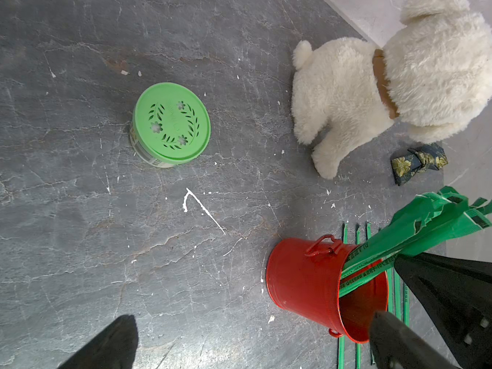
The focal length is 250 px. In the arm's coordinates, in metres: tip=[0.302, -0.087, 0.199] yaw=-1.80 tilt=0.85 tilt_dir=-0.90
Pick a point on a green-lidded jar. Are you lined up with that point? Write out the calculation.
Green-lidded jar: pixel (172, 124)
Going straight down, the gripper lands at: (149, 272)
Error right in the image: about 0.001 m
Error up in the image: about 0.124 m
Image right, in the arm's axes = (cos(yaw), sin(yaw)) = (cos(-1.80), sin(-1.80)) = (-0.227, -0.974)
Image up, in the arm's axes = (-sin(yaw), cos(yaw)) = (0.974, -0.227)
Move = error right * image right + error up * image up = 0.001 * (-0.227, -0.974) + 0.124 * (0.974, -0.227) = (0.121, -0.029) m
New position = tip + move = (0.302, -0.087) + (0.121, -0.029) = (0.423, -0.116) m
Distance to move = sqrt(0.121^2 + (-0.029)^2) = 0.124 m
Lined up (within 0.02 m)? 0.124 >= 0.02, so no
